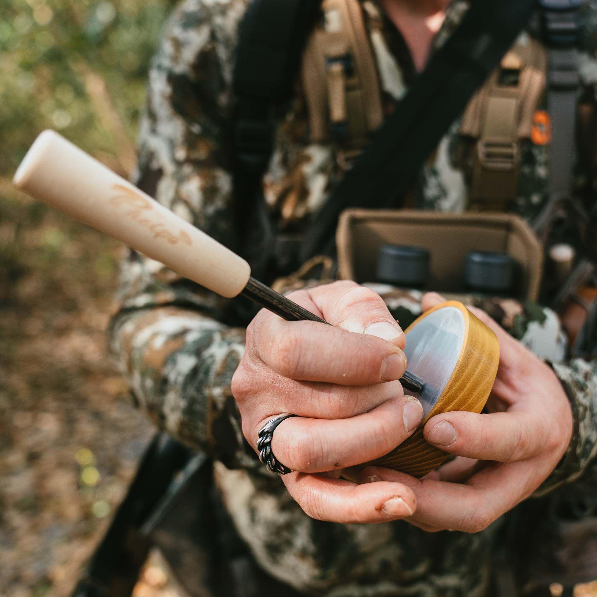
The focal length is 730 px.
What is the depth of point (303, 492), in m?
0.336
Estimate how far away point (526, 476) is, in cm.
36.6
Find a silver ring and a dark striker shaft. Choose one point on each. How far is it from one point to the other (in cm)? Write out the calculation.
Silver ring: pixel (267, 446), depth ≈ 33.7 cm
Dark striker shaft: pixel (303, 315), depth ≈ 32.8 cm
Gap across the image ≈ 6.3 cm
Depth gap = 33.7 − 32.8 = 0.9 cm
Distance = √(gap across the image² + depth gap²) = √(6.3² + 0.9²) = 6.4 cm
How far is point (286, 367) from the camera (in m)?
0.318
